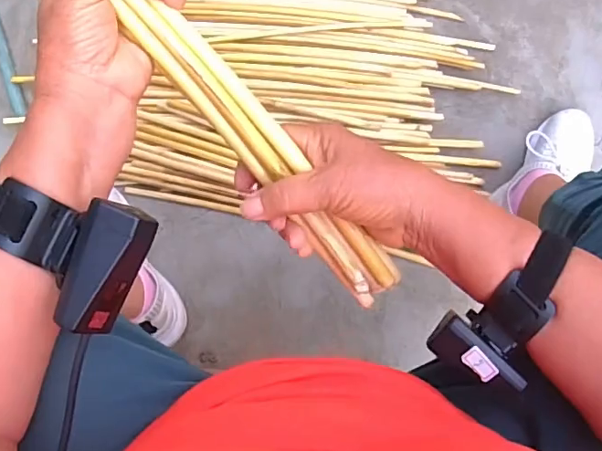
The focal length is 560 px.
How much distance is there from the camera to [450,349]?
347 millimetres

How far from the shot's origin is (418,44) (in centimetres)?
78.9

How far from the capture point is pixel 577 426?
32.7cm

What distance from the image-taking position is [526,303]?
30.5 centimetres

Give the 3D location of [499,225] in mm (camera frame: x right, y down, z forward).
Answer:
(116, -3, 316)

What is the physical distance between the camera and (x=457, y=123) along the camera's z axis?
77.8 cm

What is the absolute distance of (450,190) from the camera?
0.322m

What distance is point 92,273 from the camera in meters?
0.263

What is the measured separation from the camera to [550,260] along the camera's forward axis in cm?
30.4

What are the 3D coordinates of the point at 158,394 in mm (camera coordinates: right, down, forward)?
(-100, 118, 374)

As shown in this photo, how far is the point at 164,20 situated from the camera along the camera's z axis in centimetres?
30.0

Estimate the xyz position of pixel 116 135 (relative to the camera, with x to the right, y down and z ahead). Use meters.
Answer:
(-0.099, -0.052, 0.295)
